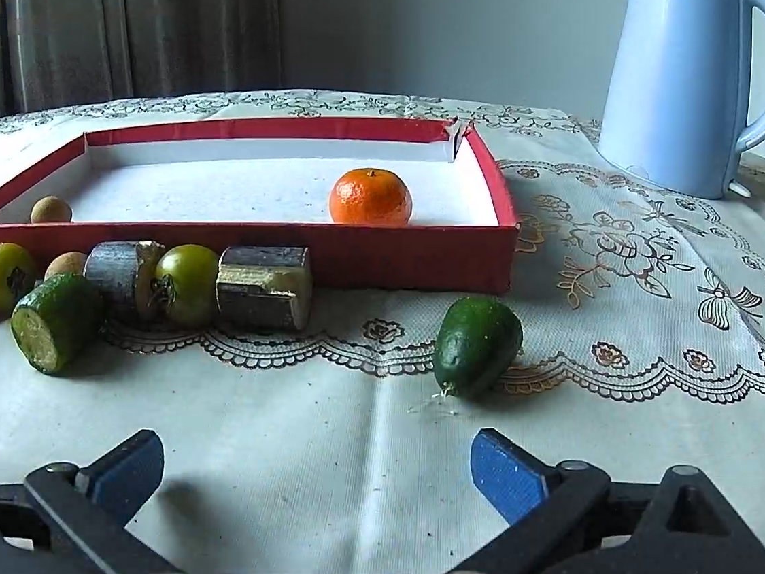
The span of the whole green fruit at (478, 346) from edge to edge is 3.0 cm.
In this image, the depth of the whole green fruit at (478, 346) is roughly 17.2 cm.
